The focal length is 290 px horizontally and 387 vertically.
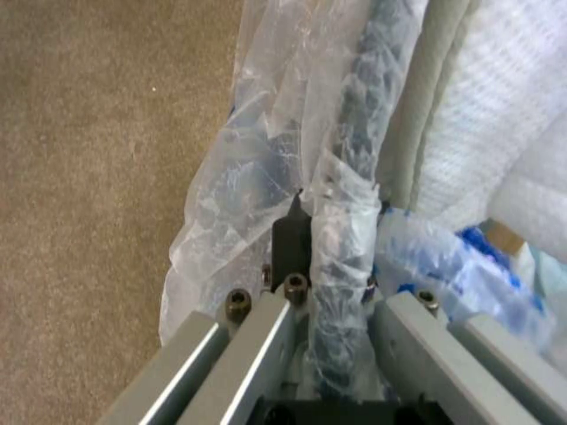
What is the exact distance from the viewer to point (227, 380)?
70 millimetres

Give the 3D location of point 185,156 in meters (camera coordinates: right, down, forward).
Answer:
(-0.139, -0.063, 0.413)

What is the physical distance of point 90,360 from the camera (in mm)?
346

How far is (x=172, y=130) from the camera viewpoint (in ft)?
1.384

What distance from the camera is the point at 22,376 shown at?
1.114 ft

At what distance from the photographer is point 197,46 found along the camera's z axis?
1.504 ft

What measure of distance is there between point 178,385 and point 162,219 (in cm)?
34.9

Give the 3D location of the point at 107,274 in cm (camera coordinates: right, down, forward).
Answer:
(-22.6, 5.9, 37.1)

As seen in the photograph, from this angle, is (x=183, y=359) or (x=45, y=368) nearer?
(x=183, y=359)

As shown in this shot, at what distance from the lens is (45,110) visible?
1.380ft

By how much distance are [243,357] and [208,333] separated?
0.013m

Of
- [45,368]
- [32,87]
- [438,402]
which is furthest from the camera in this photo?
[32,87]

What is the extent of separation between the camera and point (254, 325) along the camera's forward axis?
8.4cm

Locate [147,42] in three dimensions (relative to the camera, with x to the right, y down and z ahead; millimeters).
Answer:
(-214, -207, 456)

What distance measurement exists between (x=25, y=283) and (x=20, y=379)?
0.088m

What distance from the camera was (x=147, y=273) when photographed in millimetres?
374

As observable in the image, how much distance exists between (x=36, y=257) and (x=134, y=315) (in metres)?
0.147

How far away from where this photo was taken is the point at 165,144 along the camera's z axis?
1.366 feet

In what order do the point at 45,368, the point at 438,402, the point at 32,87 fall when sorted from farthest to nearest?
the point at 32,87, the point at 45,368, the point at 438,402

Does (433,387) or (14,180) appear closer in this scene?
(433,387)

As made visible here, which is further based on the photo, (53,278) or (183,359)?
(53,278)

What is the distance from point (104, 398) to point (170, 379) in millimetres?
349

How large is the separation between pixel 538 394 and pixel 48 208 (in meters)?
0.499
